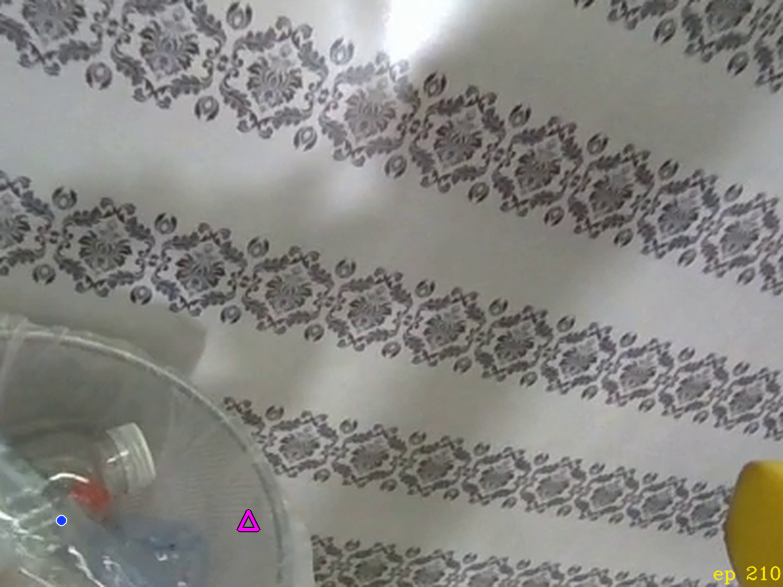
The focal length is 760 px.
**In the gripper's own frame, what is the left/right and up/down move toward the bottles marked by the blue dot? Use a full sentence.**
The horizontal and vertical correction to target the bottles marked by the blue dot is 17.2 centimetres left and 28.6 centimetres down.

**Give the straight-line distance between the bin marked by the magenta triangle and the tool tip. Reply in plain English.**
Straight-line range from the fingertips to the bin marked by the magenta triangle: 37.0 centimetres.

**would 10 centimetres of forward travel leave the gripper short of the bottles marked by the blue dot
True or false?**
true

